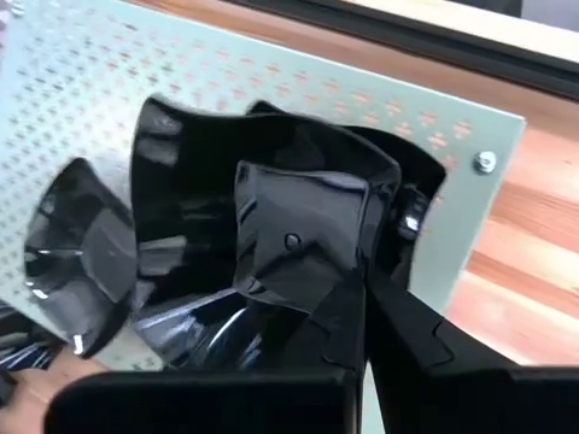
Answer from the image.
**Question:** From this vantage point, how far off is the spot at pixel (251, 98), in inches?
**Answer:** approx. 8 inches

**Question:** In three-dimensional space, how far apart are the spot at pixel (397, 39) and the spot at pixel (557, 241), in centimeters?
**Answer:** approx. 19 centimeters

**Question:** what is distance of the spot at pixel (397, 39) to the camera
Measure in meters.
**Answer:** approx. 0.29 meters

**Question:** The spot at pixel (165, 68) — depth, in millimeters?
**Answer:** approx. 218 millimeters

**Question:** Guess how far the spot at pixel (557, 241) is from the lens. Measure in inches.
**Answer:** approx. 10 inches

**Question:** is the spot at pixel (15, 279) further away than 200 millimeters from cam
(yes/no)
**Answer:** yes

